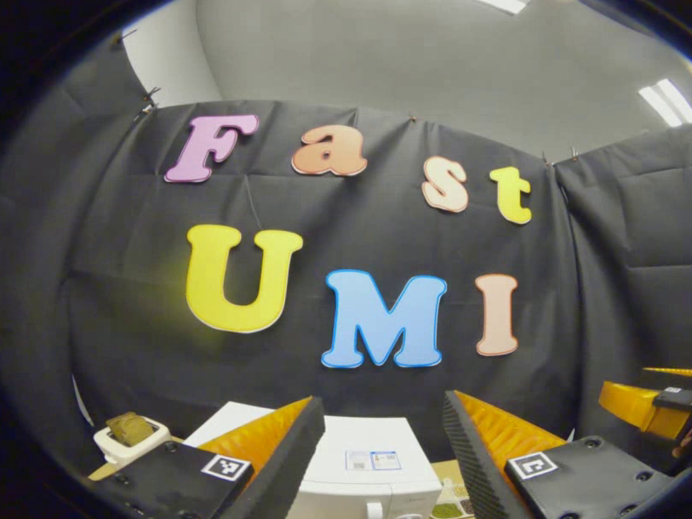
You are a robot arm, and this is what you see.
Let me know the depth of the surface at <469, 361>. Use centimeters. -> approximately 76.1 centimeters
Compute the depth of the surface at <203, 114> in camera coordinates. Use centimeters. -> approximately 86.5 centimeters
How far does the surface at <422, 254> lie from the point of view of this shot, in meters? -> approximately 0.852 meters
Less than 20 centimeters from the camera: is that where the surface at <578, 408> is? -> nope
